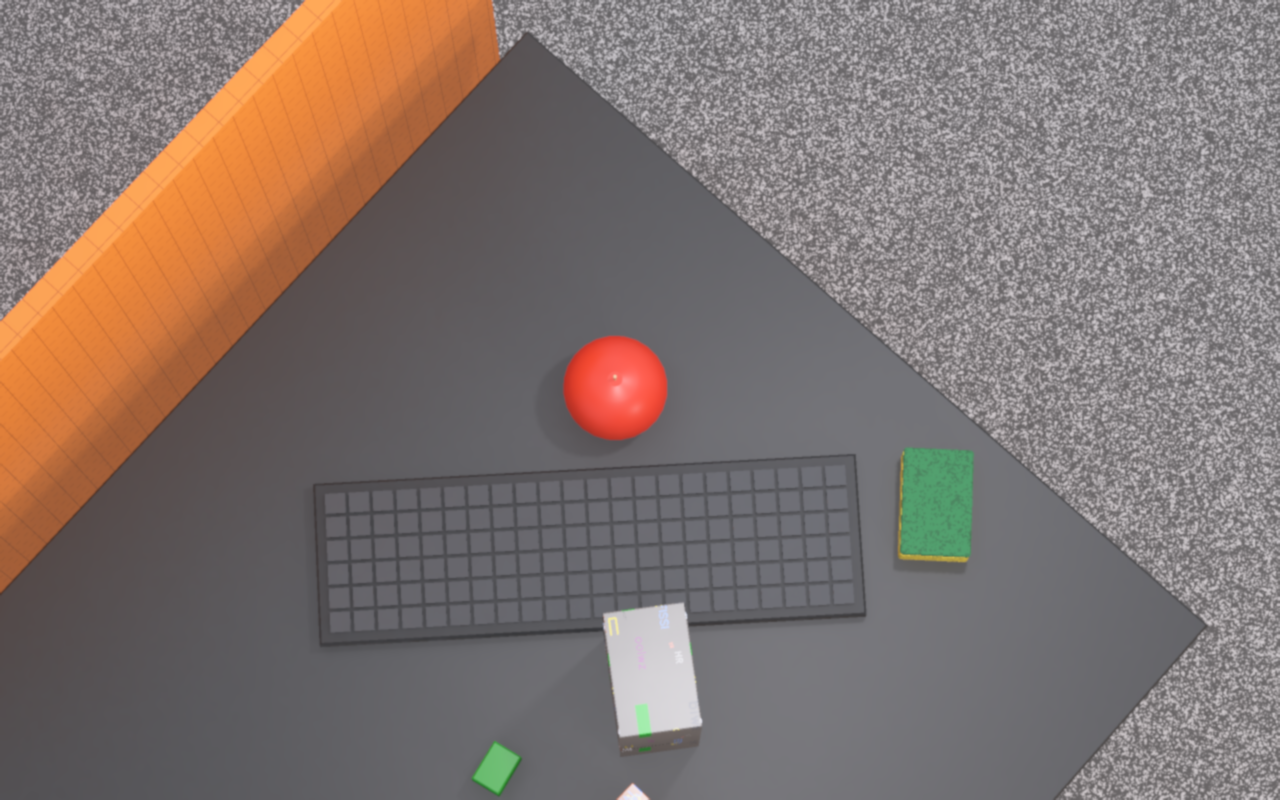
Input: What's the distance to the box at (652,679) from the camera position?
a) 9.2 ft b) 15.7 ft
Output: a)
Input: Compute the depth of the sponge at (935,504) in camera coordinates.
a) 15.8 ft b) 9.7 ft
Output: b)
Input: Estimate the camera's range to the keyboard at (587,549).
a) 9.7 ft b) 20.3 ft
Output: a)
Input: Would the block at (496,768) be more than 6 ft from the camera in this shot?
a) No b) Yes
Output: b)
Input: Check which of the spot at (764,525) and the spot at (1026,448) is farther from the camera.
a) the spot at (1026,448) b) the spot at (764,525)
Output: a)
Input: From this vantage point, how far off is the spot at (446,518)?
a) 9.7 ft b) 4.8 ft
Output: a)
